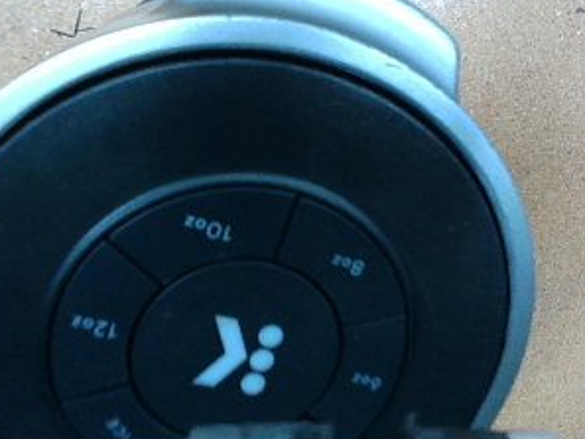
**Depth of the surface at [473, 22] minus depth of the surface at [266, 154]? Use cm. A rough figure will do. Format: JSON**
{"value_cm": 31}

